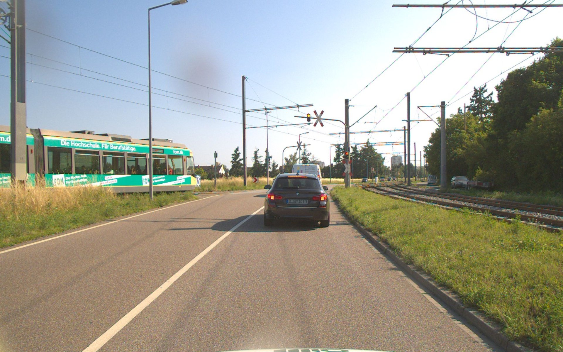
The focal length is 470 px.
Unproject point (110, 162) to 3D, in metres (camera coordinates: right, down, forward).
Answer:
(-9.63, -0.56, 25.89)

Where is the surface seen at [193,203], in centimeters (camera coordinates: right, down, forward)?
(-437, 135, 2243)

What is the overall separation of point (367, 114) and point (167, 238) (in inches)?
1261

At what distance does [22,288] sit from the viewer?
20.3 feet

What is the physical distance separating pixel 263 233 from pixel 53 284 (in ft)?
19.9

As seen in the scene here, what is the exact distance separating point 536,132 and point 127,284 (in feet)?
109

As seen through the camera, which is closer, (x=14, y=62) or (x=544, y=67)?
(x=14, y=62)

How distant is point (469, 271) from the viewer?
20.6 feet

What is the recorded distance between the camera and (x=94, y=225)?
13.3 m

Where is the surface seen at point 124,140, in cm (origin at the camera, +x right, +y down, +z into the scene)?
(-939, -182, 2745)

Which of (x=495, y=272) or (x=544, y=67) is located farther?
(x=544, y=67)

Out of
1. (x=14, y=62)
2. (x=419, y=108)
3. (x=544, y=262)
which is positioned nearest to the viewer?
(x=544, y=262)

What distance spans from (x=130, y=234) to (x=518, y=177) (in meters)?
35.1

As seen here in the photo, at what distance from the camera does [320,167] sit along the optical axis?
31.9m

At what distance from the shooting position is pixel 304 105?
44506 mm

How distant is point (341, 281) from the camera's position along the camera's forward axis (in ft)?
21.9

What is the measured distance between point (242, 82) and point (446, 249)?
4133 centimetres

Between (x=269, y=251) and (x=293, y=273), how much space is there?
76.4 inches

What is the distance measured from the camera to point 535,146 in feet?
113

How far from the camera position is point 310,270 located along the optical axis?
7415 mm

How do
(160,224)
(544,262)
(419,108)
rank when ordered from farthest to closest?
1. (419,108)
2. (160,224)
3. (544,262)

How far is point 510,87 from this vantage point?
135ft
